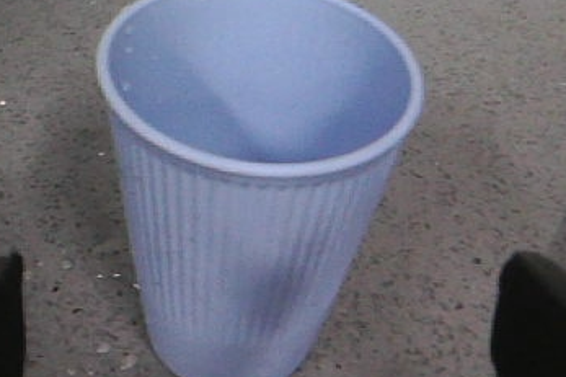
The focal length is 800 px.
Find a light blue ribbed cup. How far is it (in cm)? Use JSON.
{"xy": [263, 100], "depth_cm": 24.6}
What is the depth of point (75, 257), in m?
0.279
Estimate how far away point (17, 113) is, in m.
0.336
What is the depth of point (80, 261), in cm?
27.8
